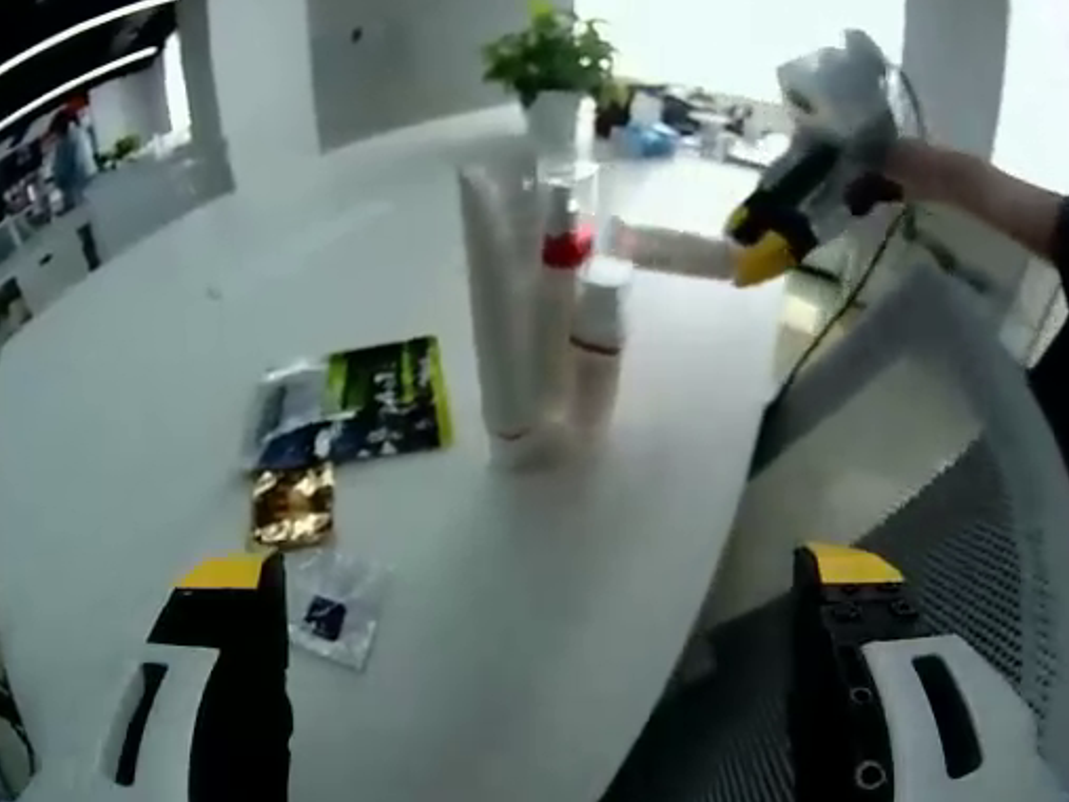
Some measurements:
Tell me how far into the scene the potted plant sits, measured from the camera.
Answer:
approximately 87.5 centimeters
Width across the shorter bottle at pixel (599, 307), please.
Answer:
approximately 2.8 centimeters
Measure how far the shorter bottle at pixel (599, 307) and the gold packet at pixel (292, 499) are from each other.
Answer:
approximately 22.1 centimeters
